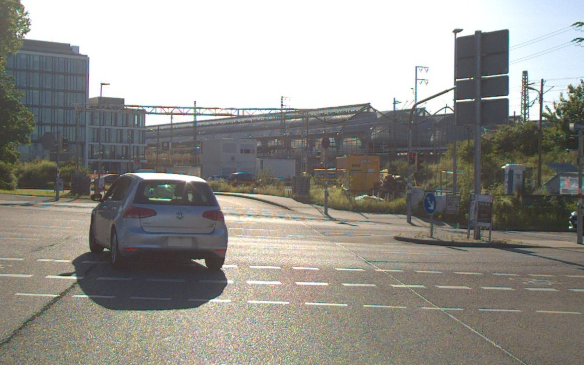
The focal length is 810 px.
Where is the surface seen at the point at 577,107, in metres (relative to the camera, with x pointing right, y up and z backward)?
(23.31, 5.81, -65.91)

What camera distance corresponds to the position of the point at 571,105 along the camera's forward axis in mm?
66062

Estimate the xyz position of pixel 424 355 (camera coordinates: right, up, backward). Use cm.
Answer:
(113, -141, -690)

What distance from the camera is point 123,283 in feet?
35.2

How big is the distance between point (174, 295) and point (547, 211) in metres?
31.1

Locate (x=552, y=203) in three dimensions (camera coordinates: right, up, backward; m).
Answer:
(12.50, -0.96, -38.72)

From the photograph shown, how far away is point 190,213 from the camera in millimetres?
11650

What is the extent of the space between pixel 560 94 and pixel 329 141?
3371 centimetres

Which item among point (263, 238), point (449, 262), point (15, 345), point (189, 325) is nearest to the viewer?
point (15, 345)

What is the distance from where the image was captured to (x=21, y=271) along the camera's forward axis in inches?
462

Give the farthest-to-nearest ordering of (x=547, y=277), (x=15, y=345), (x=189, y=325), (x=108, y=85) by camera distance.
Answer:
(x=108, y=85)
(x=547, y=277)
(x=189, y=325)
(x=15, y=345)

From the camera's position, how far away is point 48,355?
21.5 ft

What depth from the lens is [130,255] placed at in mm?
11519

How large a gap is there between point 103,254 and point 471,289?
6549mm

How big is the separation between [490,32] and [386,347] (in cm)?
1786

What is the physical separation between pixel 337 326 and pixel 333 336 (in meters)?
0.46

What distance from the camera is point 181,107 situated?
50.8 metres

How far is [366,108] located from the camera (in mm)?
51670

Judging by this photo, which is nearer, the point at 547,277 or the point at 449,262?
the point at 547,277

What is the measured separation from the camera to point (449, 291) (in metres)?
11.2

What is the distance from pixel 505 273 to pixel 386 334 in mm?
6526

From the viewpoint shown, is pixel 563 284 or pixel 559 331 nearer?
pixel 559 331

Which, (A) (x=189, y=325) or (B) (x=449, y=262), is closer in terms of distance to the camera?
(A) (x=189, y=325)
